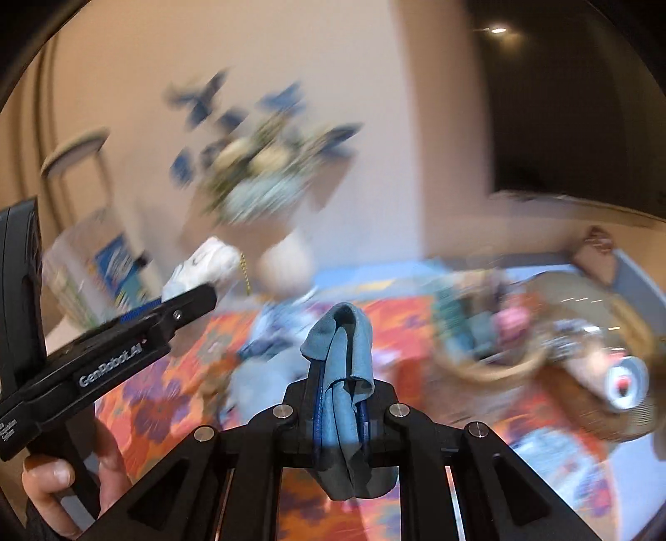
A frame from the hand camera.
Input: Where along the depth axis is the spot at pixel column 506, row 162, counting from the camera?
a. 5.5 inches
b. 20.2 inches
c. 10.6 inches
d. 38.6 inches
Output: c. 10.6 inches
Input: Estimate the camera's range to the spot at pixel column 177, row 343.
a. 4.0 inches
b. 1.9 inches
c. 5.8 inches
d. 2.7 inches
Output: c. 5.8 inches
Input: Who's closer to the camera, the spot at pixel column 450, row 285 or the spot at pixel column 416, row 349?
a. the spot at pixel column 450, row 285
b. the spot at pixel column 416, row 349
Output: b. the spot at pixel column 416, row 349
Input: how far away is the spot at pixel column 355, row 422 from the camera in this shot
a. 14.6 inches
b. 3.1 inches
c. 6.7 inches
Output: b. 3.1 inches
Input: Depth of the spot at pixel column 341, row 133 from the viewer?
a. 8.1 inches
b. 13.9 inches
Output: b. 13.9 inches
